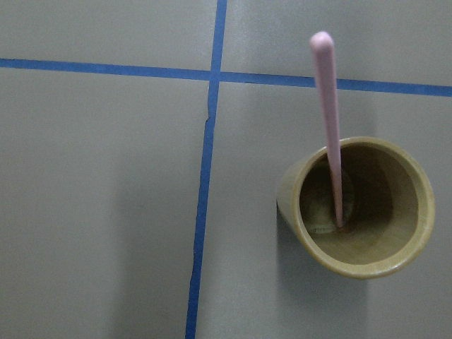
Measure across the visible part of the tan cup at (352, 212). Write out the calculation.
Physical size ≈ 8.2 cm
Endpoints: (304, 245), (420, 166)
Apparent size = √((420 - 304)² + (245 - 166)²) = 140 px
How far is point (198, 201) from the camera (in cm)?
32.5
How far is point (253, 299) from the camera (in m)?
0.32
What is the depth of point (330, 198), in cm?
30.6
